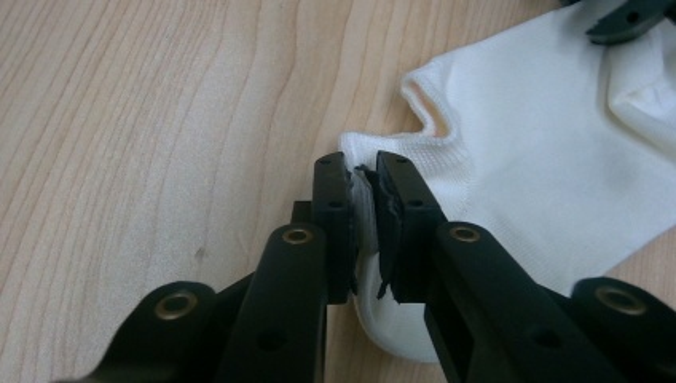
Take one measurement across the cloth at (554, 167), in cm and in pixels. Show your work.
Physical size ≈ 7.8 cm
Opposite edges: (479, 44), (613, 264)
Size in the image = sqrt((613 - 479)^2 + (264 - 44)^2) = 258 px
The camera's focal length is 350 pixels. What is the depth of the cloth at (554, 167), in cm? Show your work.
Distance = focal length * physical size / size in the image = 350 * 7.8 / 258 = 10.6 cm
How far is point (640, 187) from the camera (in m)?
0.101
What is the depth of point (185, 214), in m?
0.109
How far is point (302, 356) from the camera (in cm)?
4.9
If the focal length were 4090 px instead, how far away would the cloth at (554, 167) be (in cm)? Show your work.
Distance = focal length * physical size / size in the image = 4090 * 7.8 / 258 = 123.7 cm
